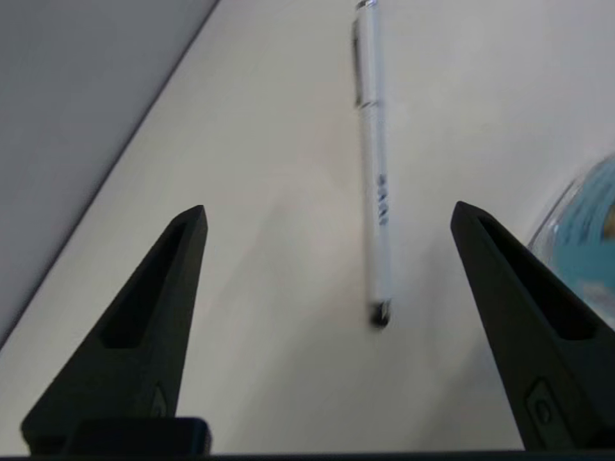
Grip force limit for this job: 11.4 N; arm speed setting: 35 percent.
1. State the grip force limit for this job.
The grip force limit is 11.4 N.
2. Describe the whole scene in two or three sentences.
A slim white pen with a clip and a dark tip lies on a pale, plain surface between two dark gripper fingers. At the right edge, part of a rounded object with light blue on it is visible behind one finger. A grey area fills the upper left corner.
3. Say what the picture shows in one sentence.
The picture shows a white pen on a light surface, seen between the two dark fingers of a gripper, with part of a rounded, light blue object at the right.
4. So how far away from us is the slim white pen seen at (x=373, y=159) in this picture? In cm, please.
roughly 18.8 cm
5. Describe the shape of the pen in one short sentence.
It is long, thin and straight, like a narrow rod.
